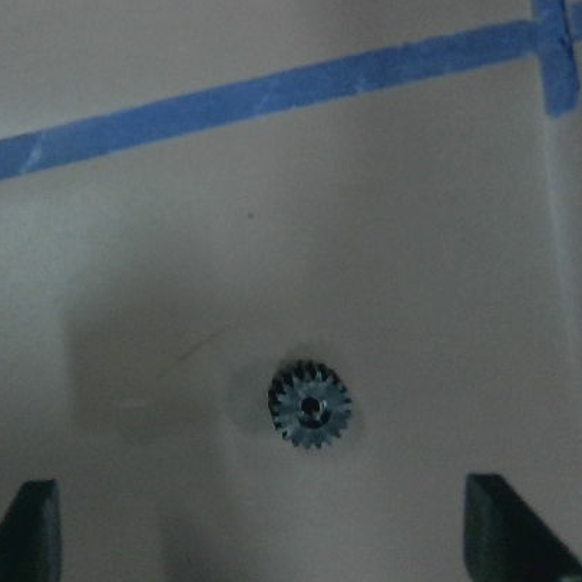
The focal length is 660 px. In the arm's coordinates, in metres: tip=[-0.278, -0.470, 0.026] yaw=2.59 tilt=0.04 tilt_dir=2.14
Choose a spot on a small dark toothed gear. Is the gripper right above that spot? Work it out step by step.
Small dark toothed gear: pixel (308, 397)
Spot straight below the gripper: (246, 440)
Error right in the picture ≈ 0.017 m
Error up in the picture ≈ 0.014 m
Picture right, in the arm's axes = (cos(yaw), sin(yaw)) = (cos(2.59), sin(2.59)) = (-0.852, 0.524)
Picture up, in the arm's axes = (-sin(yaw), cos(yaw)) = (-0.524, -0.852)
Move = error right · picture right + error up · picture up = 0.017 · (-0.852, 0.524) + 0.014 · (-0.524, -0.852) = (-0.022, -0.003) m
Goal = tip + move = (-0.278, -0.470) + (-0.022, -0.003) = (-0.300, -0.473) m
Distance to move = √((-0.022)² + (-0.003)²) = 0.022 m
Lined up (within 0.02 m)? 0.022 ≥ 0.02, so no
